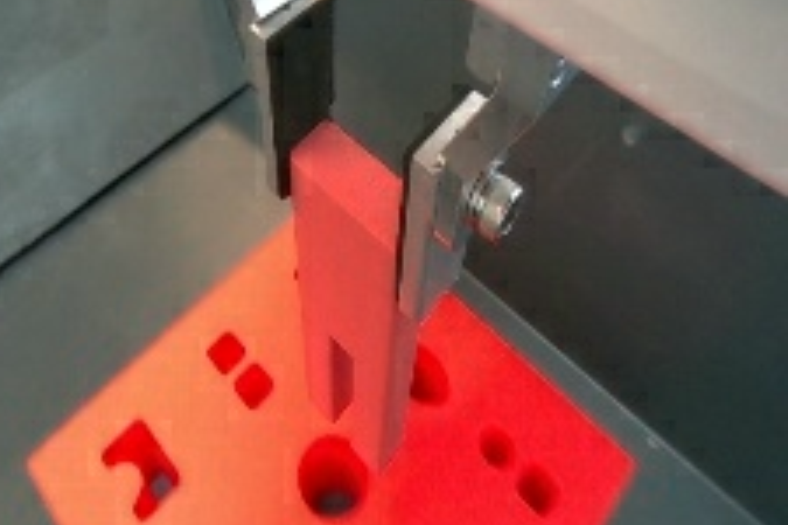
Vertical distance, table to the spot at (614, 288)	4.9 cm.
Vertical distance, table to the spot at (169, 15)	5.1 cm.
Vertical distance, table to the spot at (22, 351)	0.0 cm.
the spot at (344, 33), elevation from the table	7.6 cm.
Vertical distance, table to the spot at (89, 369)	0.0 cm.
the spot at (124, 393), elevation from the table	4.9 cm.
